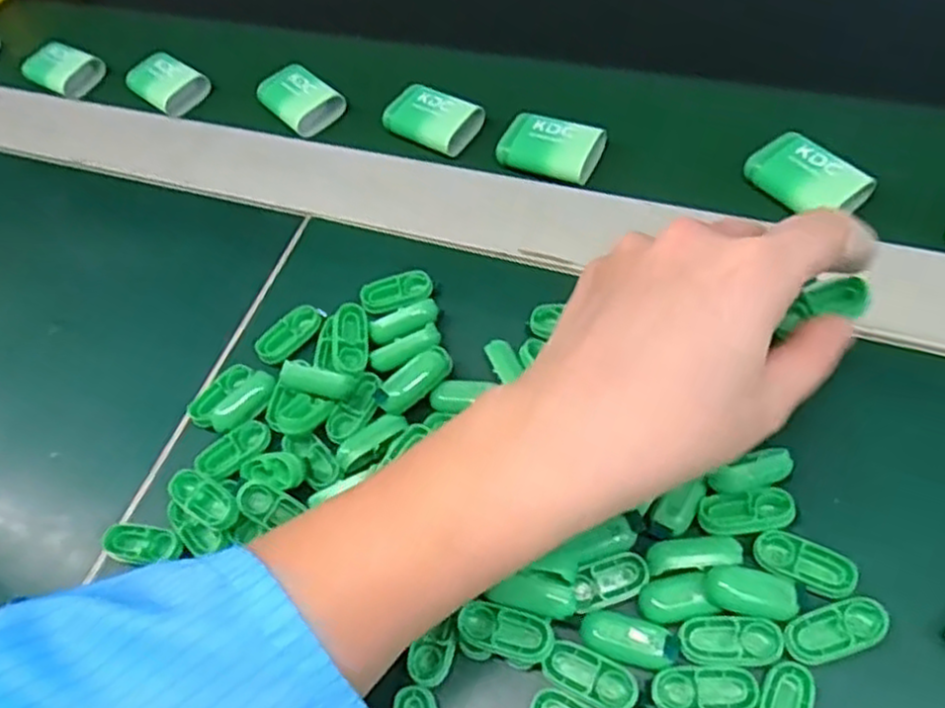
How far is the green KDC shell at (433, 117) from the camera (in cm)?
42.6
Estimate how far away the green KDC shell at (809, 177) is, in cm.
35.5
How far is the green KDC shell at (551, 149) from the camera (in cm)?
39.8
